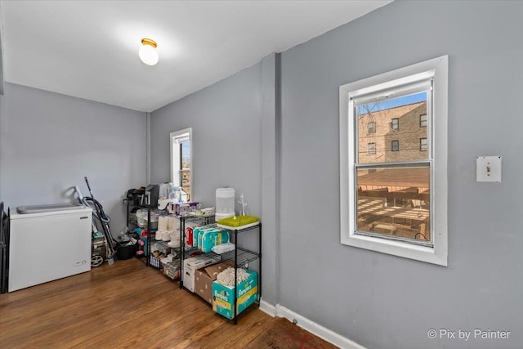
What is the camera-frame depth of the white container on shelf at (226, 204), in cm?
260.0
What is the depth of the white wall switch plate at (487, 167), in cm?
120.1
